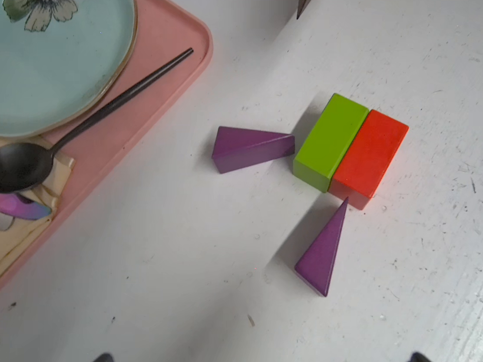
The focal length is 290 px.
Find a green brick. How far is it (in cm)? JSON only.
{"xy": [325, 146], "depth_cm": 21.0}
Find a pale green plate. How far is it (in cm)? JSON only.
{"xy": [24, 80], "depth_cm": 28.8}
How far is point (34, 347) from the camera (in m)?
0.221
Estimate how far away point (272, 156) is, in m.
0.238
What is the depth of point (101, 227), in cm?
24.4
